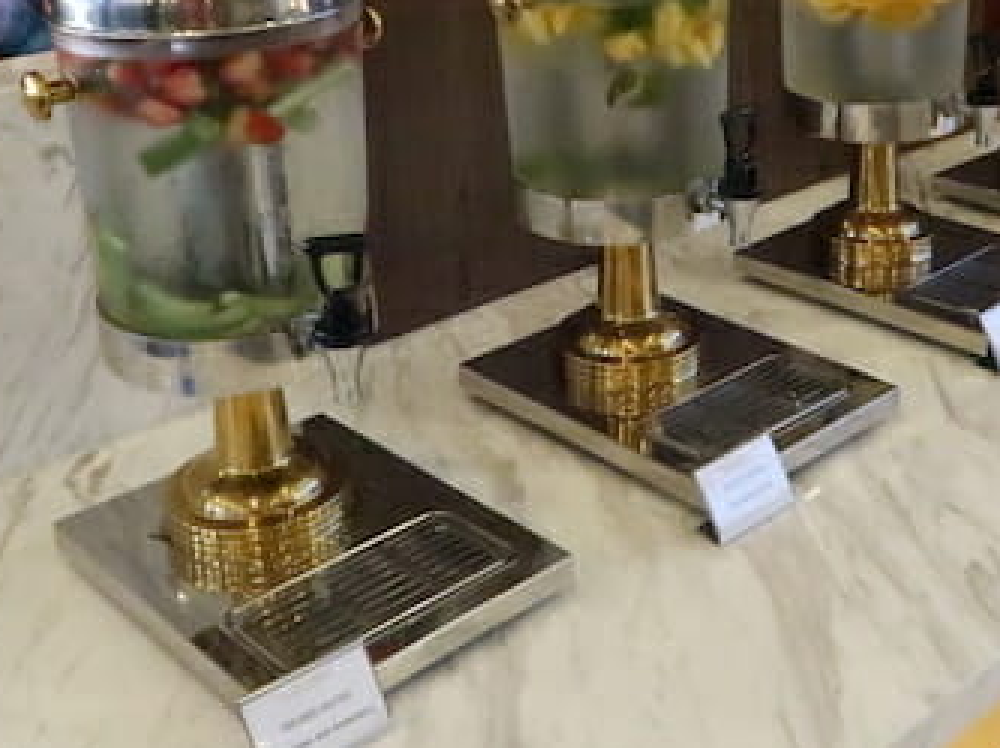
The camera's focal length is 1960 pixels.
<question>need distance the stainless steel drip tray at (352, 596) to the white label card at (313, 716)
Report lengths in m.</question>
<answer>Approx. 0.10 meters</answer>
